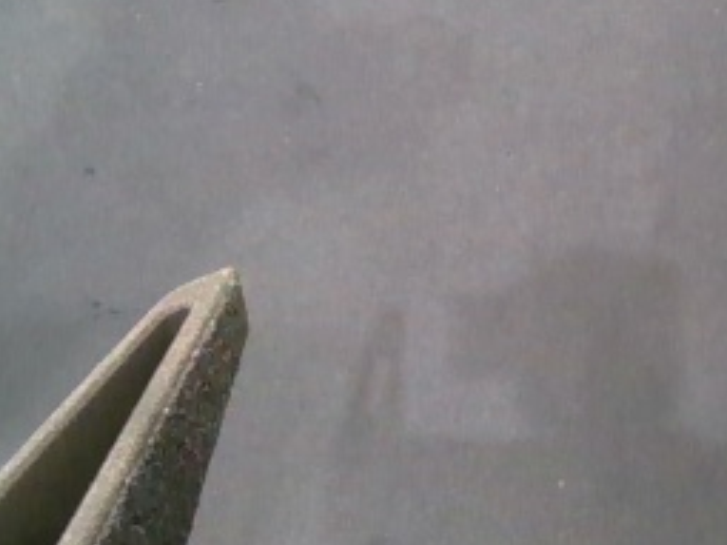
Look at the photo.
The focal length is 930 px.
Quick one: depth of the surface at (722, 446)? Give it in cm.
21.8
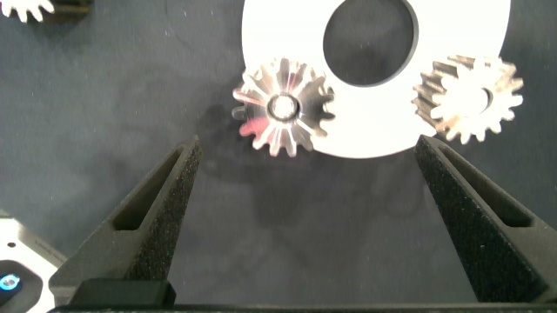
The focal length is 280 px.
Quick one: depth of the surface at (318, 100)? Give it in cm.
13.0
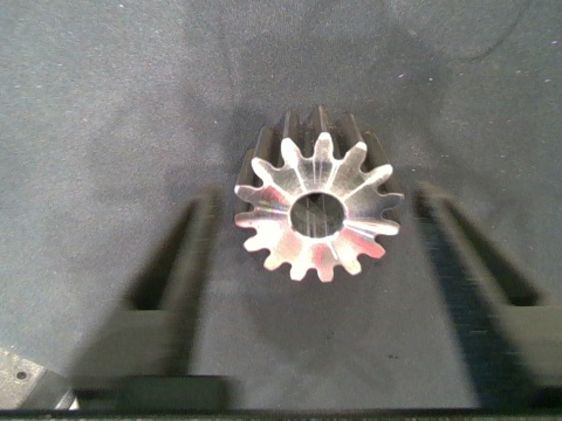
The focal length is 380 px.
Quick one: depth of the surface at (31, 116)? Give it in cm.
13.2
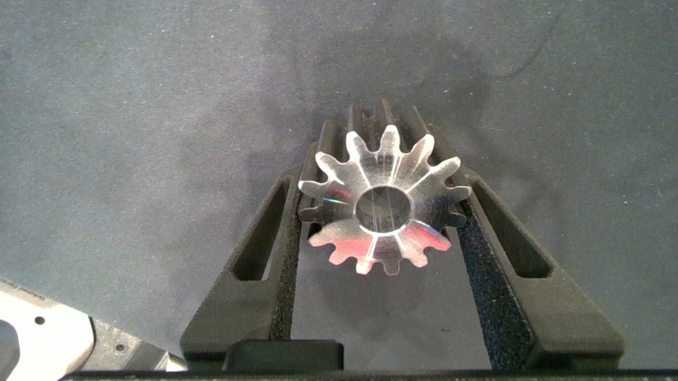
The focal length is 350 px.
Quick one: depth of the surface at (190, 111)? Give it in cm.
13.8
